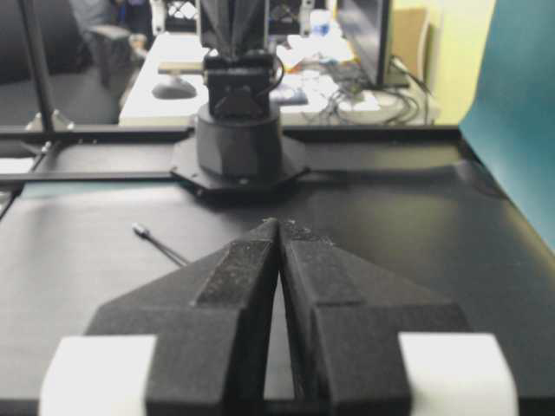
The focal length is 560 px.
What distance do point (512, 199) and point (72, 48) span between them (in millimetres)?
1792

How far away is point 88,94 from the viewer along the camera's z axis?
5.985 feet

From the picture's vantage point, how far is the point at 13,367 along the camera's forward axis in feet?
1.674

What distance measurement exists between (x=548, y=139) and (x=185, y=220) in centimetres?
45.8

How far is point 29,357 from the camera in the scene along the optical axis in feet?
1.706

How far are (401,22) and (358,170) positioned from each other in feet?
3.770

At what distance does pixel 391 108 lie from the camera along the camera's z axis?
1.097 m

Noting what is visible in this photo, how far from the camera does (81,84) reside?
191.2 cm

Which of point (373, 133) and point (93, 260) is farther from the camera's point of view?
point (373, 133)

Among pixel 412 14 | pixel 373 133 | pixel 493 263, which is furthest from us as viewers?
pixel 412 14

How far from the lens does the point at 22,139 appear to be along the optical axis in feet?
3.012

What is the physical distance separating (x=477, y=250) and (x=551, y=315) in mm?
124

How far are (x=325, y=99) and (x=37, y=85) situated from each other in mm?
541

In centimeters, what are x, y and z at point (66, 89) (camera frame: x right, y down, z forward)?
(-68.7, -41.9, 186.5)

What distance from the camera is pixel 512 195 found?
76.5cm

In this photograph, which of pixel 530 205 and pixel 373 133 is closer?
pixel 530 205

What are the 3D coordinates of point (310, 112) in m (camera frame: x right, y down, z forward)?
(0.069, -0.198, 1.076)

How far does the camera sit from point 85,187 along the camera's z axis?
2.650ft

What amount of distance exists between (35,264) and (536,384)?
1.752 ft

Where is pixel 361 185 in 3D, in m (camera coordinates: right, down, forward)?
(0.126, -0.045, 0.814)

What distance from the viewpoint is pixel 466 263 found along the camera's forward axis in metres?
0.648

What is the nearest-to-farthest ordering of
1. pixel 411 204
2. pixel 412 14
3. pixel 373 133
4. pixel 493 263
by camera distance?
pixel 493 263 < pixel 411 204 < pixel 373 133 < pixel 412 14

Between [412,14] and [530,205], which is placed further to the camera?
[412,14]
